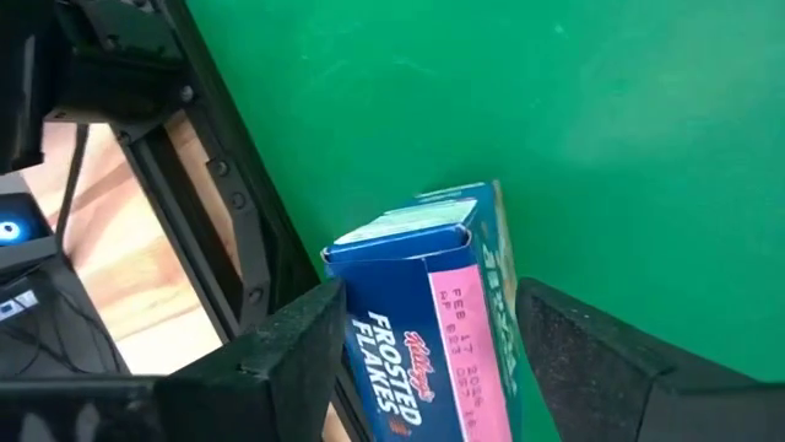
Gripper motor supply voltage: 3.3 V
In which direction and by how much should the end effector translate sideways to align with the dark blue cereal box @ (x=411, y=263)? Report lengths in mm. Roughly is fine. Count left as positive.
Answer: 7
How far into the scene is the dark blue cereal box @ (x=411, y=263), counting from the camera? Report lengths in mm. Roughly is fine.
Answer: 90
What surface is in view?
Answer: Most of the view is a plain green surface.
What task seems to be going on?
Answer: Gripping a small cereal box
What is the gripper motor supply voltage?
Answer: The gripper motor supply voltage is 3.3 V.
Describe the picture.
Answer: A small blue Kellogg's Frosted Flakes box sits between two black gripper fingers over a green surface, with a black metal frame and a wood-patterned area to the left.
